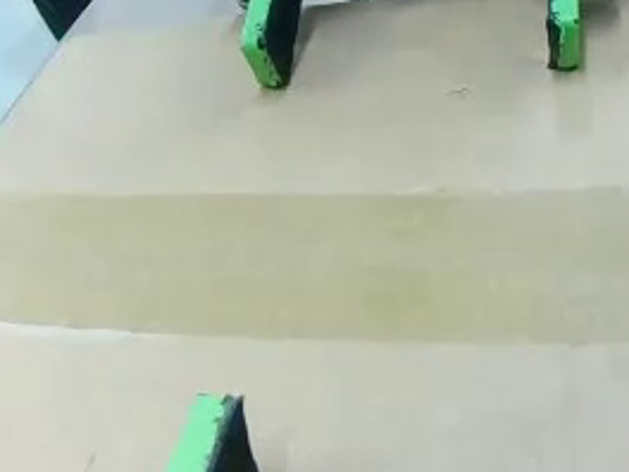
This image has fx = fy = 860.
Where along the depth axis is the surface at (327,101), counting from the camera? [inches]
Approximately 10.2 inches.

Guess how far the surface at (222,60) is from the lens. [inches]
Around 11.5 inches.

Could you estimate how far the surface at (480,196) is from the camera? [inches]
It's roughly 8.5 inches from the lens.

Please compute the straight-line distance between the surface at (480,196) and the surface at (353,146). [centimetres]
I get 4.4 centimetres.

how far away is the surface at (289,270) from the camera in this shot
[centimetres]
That's 21.4 centimetres.

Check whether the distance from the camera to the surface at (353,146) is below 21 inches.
Yes

